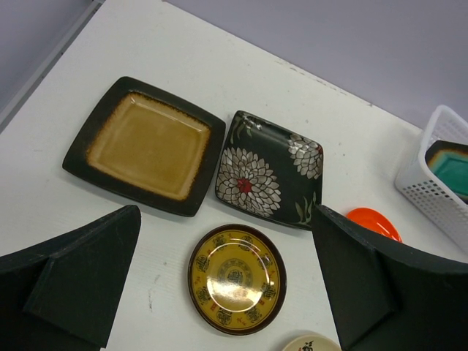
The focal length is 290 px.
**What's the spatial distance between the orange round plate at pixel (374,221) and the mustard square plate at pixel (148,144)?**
about 0.438 meters

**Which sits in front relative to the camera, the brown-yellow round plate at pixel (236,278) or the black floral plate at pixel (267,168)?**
the brown-yellow round plate

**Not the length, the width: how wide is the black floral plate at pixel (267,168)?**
about 0.189 meters

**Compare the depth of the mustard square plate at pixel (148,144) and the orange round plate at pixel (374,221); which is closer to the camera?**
the mustard square plate

